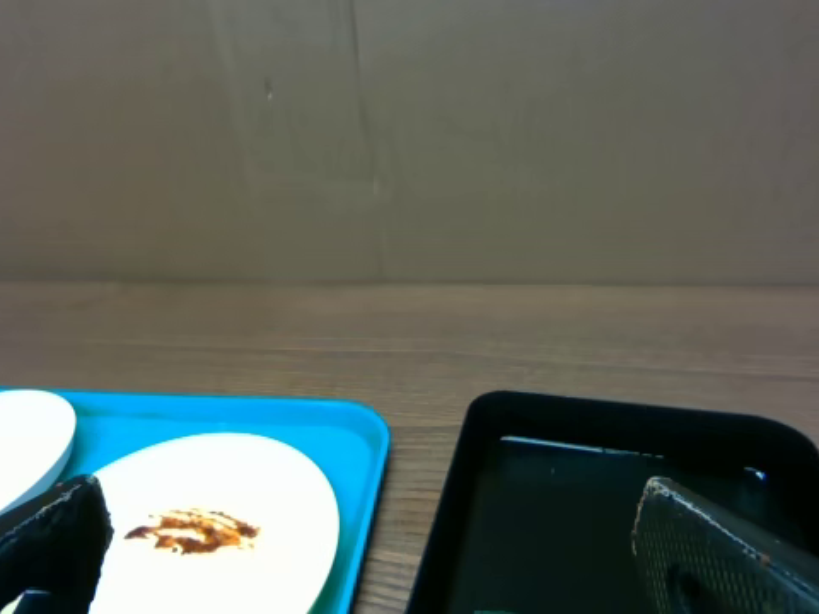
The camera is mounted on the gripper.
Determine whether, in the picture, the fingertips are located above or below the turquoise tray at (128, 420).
In the picture, the fingertips are below the turquoise tray at (128, 420).

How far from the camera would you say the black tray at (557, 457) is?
14.0 inches.

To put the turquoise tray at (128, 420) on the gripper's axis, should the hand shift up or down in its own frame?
Move the gripper down.

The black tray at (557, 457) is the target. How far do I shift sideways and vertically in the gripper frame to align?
Shift 4.7 inches to the right and 6.5 inches down.

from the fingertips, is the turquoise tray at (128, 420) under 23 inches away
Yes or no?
yes

